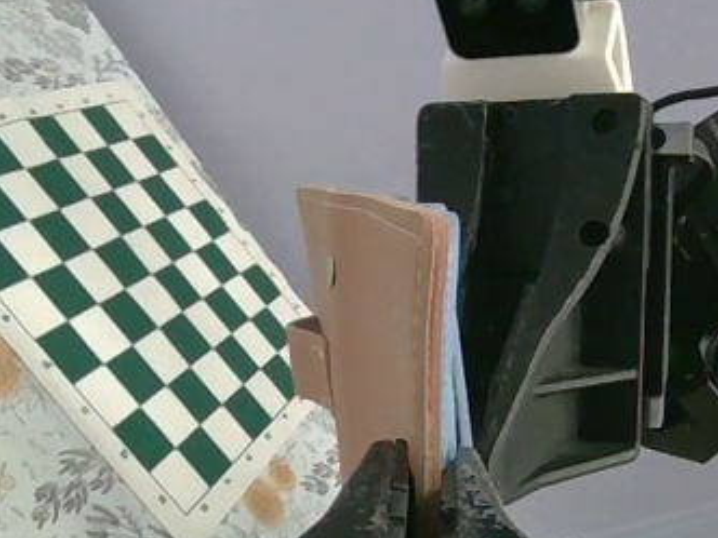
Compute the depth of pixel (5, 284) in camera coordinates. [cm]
61.7cm

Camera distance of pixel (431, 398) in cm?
12.6cm

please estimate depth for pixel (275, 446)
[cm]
73.1cm

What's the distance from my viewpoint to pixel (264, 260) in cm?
88.9cm

